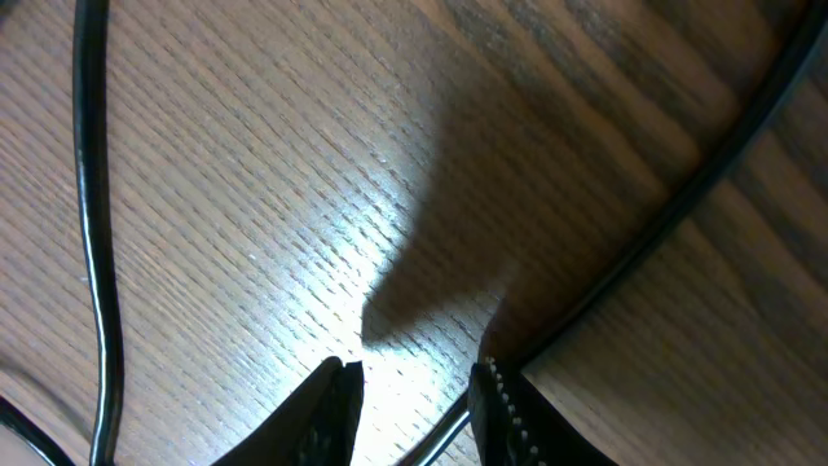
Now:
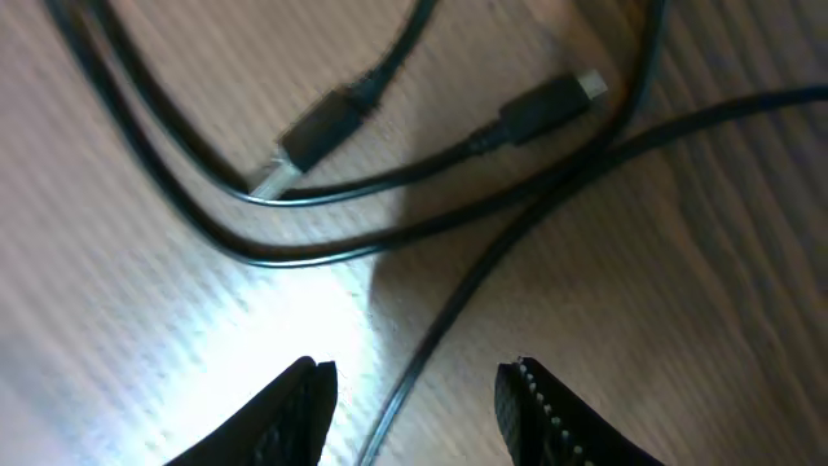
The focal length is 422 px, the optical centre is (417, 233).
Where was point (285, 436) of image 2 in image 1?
on the gripper
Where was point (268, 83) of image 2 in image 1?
out of view
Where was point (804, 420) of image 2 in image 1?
[601, 136]
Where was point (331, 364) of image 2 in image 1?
on the gripper
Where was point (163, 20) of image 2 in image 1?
out of view
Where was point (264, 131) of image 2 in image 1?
out of view
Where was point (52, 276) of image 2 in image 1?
out of view
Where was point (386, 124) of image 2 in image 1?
out of view
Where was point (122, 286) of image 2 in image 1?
out of view
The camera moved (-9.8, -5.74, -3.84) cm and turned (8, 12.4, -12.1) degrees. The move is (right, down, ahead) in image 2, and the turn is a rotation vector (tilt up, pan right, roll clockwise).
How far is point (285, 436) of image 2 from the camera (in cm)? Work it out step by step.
In image 1: it moves with the camera, so can't triangulate
Depth by eye ≈ 6.1 cm
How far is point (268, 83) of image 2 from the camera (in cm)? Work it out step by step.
In image 1: out of view, so can't triangulate
Depth by eye ≈ 11.8 cm
